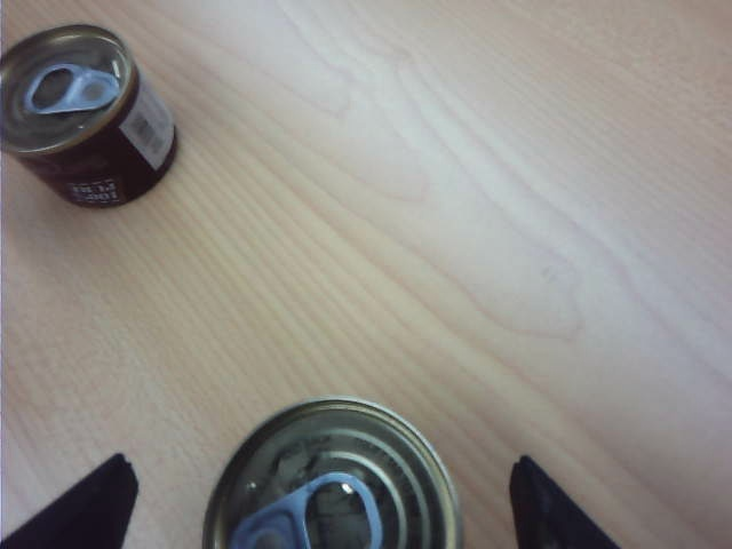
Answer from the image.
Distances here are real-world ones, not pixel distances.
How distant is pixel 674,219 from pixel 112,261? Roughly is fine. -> around 19 centimeters
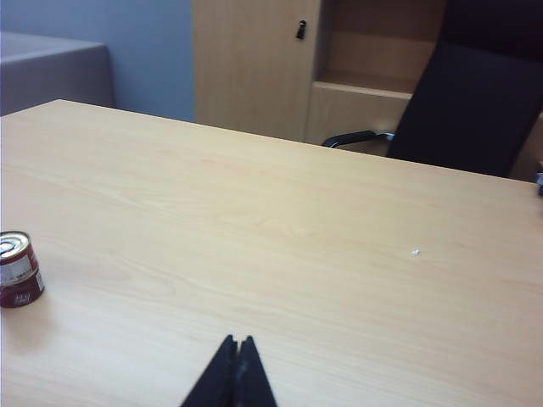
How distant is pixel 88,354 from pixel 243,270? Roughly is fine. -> around 21 centimeters
